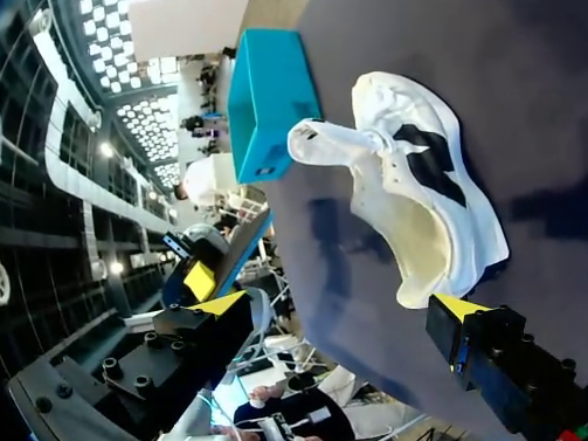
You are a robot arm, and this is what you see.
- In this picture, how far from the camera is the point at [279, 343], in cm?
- 394.2 cm or so.
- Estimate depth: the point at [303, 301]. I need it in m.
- It's about 0.877 m away.
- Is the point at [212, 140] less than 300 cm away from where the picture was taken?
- nope
